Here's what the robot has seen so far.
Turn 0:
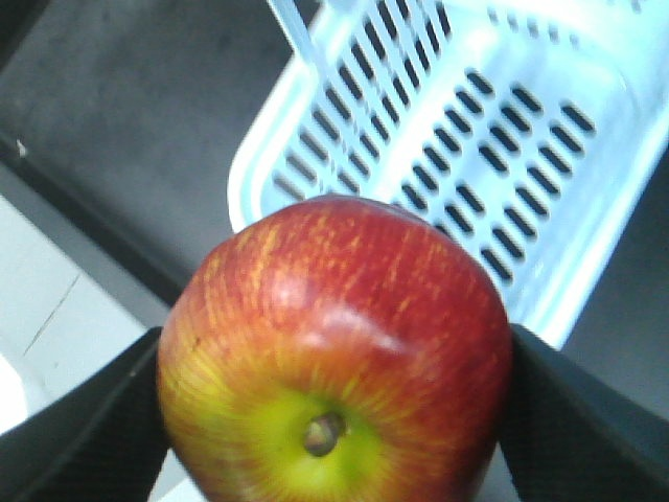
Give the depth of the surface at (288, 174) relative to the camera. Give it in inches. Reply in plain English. Maybe 13.7 inches.
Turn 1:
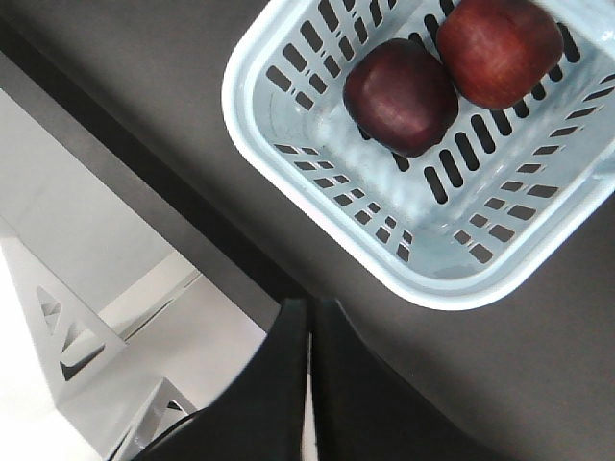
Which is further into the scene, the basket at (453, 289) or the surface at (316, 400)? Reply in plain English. the basket at (453, 289)
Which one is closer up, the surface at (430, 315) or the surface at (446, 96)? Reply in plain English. The surface at (446, 96) is nearer the lens.
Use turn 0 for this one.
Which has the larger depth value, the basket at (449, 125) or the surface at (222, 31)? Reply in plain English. I think the surface at (222, 31).
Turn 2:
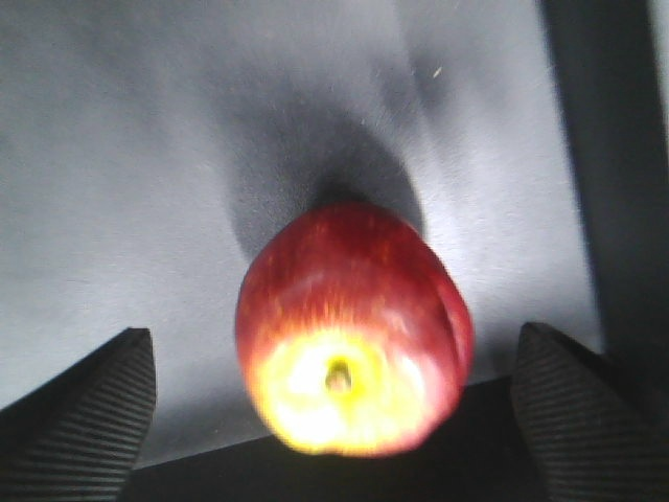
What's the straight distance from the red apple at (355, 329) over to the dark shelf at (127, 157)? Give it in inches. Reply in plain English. The distance is about 4.5 inches.
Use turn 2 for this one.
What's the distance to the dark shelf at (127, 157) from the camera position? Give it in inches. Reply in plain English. Approximately 7.6 inches.
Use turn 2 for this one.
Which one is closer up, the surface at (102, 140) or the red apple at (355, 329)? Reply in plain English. It looks like the red apple at (355, 329) is nearer.
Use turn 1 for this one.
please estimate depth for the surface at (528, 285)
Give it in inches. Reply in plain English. Close to 14.8 inches.
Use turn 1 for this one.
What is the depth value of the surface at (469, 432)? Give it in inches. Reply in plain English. I'd estimate 15.1 inches.
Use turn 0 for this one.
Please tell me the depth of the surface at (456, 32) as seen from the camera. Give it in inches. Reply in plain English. It's 16.6 inches away.
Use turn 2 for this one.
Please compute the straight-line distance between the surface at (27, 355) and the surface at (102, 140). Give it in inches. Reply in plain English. About 4.2 inches, straight-line.
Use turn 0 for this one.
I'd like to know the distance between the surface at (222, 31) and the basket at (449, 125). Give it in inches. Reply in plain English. Looks like 10.7 inches.
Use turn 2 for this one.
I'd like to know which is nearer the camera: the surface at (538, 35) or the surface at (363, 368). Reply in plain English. the surface at (363, 368)
